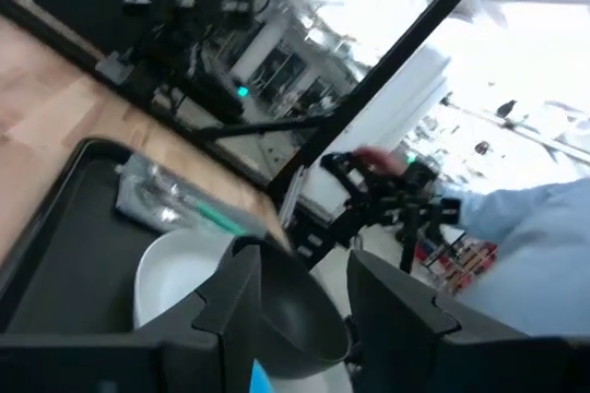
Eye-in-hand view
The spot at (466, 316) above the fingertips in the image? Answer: no
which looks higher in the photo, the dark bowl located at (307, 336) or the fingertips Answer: the fingertips
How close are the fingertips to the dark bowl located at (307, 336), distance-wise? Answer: around 30.7 cm
